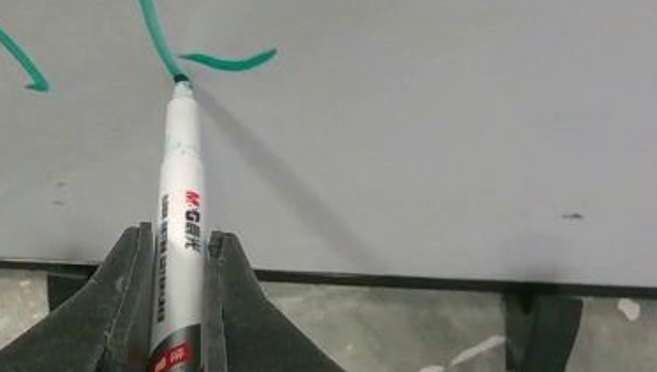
Q1. Depth of the white marker near [178, 210] from the viewer in inches? Roughly is fine. Answer in JSON.
A1. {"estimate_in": 6}

Q2. Depth of the surface at [413, 362] from the viewer in inches? Roughly is fine. Answer in JSON.
A2. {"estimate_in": 11}

Q3. Depth of the surface at [626, 143] from the viewer in inches? Roughly is fine. Answer in JSON.
A3. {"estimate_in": 8}

Q4. Depth of the surface at [99, 349] from the viewer in inches? Roughly is fine. Answer in JSON.
A4. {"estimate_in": 3}

Q5. Depth of the surface at [582, 230] from the viewer in inches? Roughly is fine. Answer in JSON.
A5. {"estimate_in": 9}

Q6. Depth of the surface at [270, 140] from the viewer in inches? Roughly is fine. Answer in JSON.
A6. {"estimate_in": 8}

